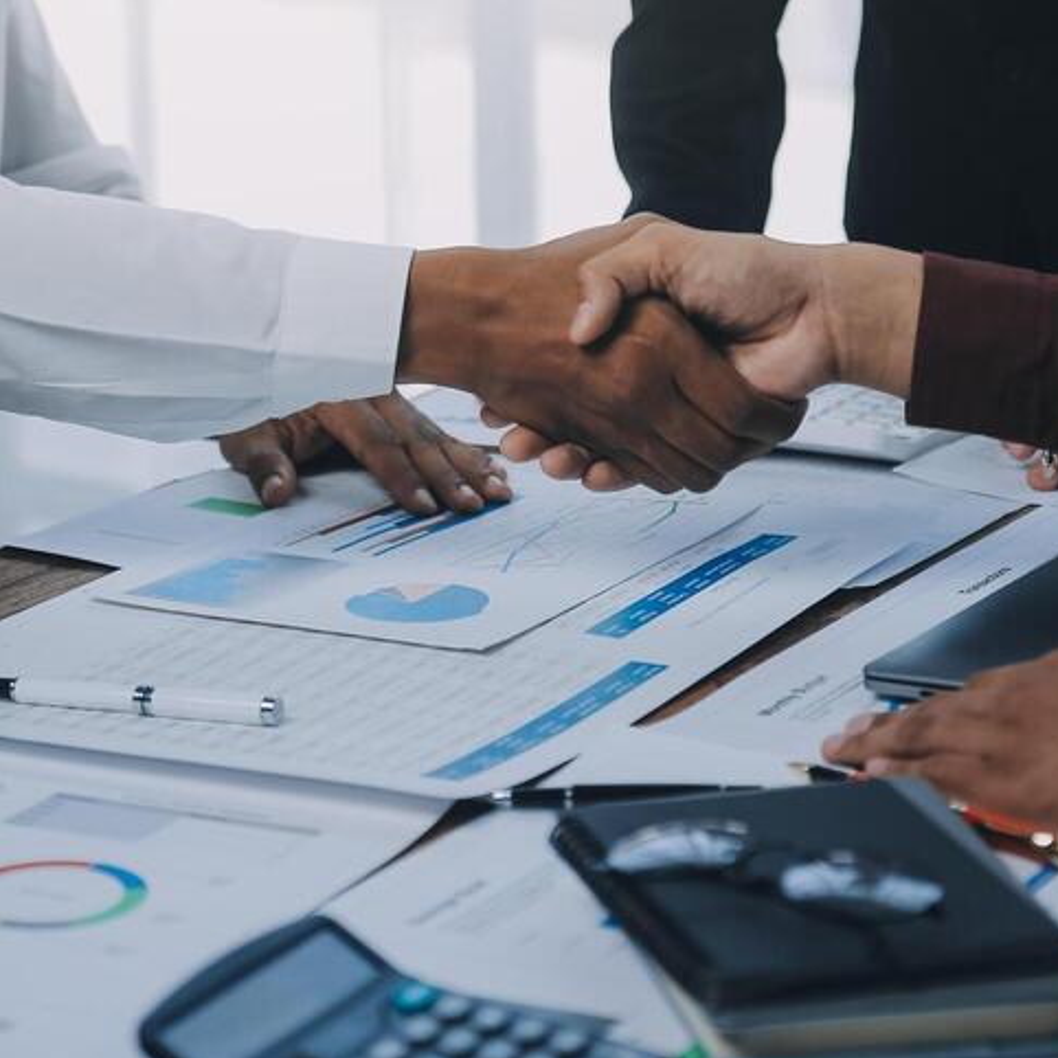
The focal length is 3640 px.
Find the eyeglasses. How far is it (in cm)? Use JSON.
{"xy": [775, 870], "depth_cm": 115.4}
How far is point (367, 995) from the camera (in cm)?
111.3
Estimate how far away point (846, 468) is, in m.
1.80
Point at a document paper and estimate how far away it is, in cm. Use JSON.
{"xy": [442, 565], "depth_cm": 160.5}
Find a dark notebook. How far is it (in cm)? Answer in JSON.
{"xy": [808, 940], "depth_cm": 112.0}
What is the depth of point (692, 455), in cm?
174.3
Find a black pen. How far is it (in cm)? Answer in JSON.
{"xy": [598, 795], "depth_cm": 131.0}
